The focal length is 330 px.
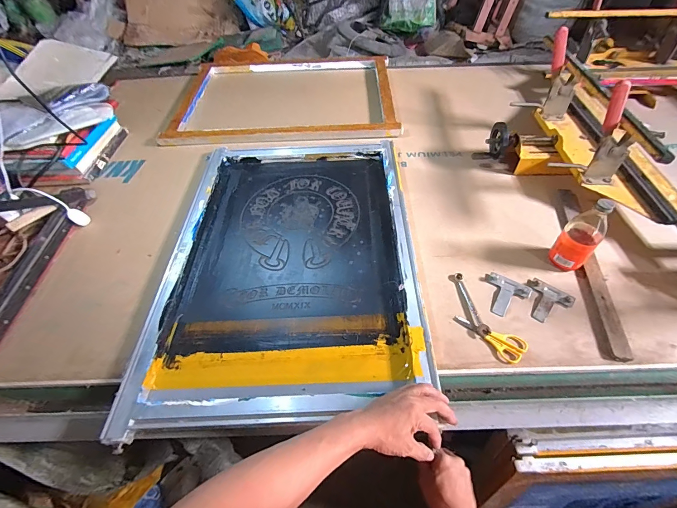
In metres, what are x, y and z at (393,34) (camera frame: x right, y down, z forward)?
(0.360, -1.406, 2.062)

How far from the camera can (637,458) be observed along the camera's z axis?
2.025 feet

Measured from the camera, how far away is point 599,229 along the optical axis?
60.4 centimetres

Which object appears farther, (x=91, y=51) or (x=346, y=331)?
(x=91, y=51)

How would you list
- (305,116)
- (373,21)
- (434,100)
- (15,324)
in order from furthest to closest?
(373,21)
(305,116)
(434,100)
(15,324)

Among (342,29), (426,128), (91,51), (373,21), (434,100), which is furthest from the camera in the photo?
(373,21)

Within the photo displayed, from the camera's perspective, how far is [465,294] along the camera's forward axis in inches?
26.17

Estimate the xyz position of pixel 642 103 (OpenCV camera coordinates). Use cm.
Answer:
(105.7, -52.0, 107.3)

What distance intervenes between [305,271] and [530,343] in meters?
0.467

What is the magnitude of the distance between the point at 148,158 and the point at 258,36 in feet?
4.868

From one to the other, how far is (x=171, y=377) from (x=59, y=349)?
25.4cm

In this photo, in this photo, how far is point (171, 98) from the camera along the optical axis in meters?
1.272

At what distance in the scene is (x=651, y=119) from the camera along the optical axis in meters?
1.059

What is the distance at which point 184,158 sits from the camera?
1.025 metres

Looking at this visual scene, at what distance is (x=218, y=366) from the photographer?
2.028ft

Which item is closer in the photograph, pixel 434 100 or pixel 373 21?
pixel 434 100

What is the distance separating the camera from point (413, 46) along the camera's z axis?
6.814ft

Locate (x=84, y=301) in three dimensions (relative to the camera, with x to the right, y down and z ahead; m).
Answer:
(-0.536, 0.100, 0.730)

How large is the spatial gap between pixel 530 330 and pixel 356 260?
1.224ft

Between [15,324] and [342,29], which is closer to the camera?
[15,324]

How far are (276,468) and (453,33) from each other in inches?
94.65

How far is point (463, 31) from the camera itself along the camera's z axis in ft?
6.315

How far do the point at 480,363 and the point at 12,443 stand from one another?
0.862 meters
